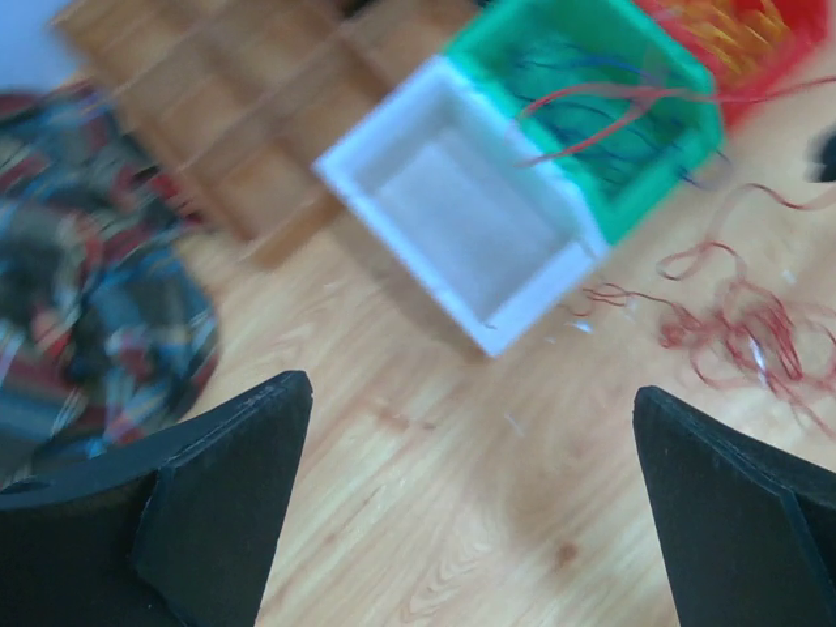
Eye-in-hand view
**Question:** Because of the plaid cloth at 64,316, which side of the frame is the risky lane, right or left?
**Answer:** left

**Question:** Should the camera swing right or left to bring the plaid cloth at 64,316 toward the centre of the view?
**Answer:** left

